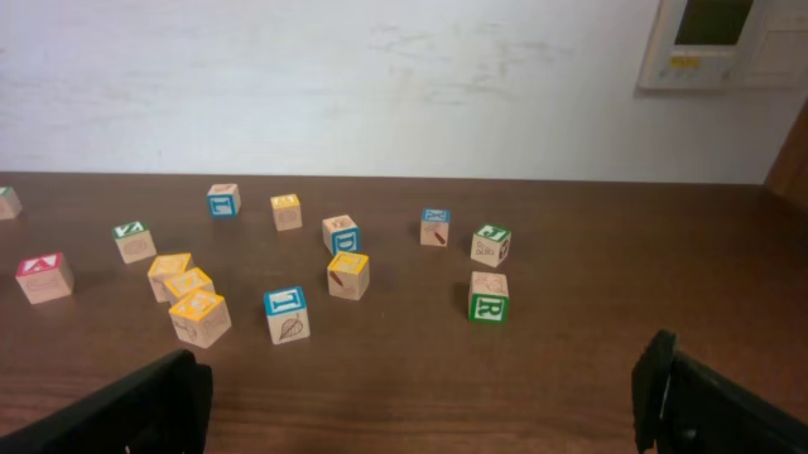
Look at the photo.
**Question:** how much do we shift the wrist sideways to center the fingers on the cube seen at [284, 302]
I need it in centimetres.
**Answer:** Left by 9.3 cm

**Question:** How far away along the pointing direction is the cube seen at [284, 302] from the gripper fingertips in centimetres?
**Answer:** Approximately 19.8 cm

